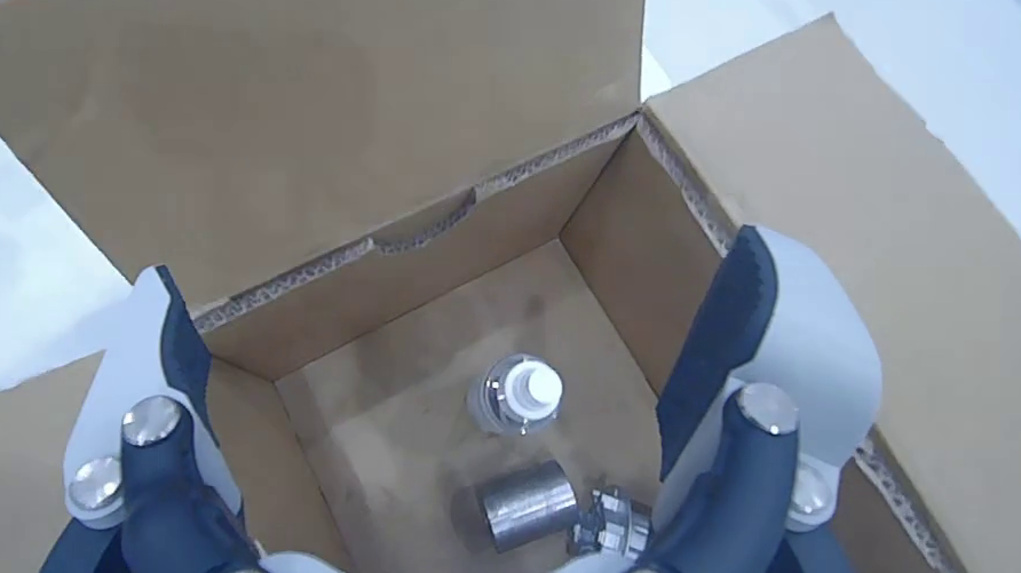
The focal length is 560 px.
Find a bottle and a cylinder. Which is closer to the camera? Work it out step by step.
Bottle: at (520, 394), depth: about 25.3 cm
Cylinder: at (530, 502), depth: about 30.5 cm
Depths: 25.3 < 30.5
Closer: bottle
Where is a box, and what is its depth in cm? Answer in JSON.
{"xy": [367, 112], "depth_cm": 20.4}
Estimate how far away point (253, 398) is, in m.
0.296
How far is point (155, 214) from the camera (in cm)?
19.2
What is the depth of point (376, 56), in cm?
19.1
